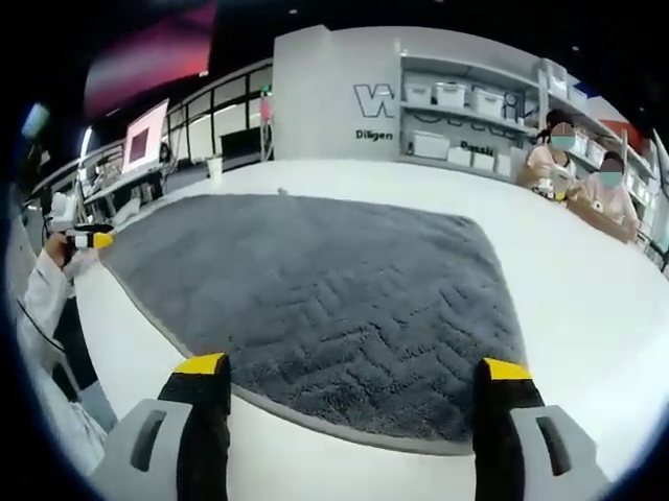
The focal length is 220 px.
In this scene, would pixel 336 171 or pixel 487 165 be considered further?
pixel 487 165

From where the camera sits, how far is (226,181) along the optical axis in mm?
687

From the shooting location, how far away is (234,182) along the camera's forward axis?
64.3 centimetres

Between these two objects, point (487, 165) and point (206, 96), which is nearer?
point (487, 165)

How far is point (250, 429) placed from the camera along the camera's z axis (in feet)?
0.26

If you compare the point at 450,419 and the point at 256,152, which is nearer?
the point at 450,419

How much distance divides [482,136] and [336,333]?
2919mm

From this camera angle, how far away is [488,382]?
0.07 m

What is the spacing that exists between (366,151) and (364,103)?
2.146 feet

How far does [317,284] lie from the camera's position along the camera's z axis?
176mm

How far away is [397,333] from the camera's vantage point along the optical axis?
13.2 centimetres

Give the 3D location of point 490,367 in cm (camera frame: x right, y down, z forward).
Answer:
(7.1, 5.3, 8.2)

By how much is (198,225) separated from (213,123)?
4.90 m

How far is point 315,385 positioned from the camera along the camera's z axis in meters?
0.10

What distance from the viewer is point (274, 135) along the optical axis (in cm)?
255.2

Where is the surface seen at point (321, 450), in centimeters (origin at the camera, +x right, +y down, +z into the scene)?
(-1.2, 8.8, 7.4)

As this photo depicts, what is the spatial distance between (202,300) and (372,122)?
283.6 centimetres
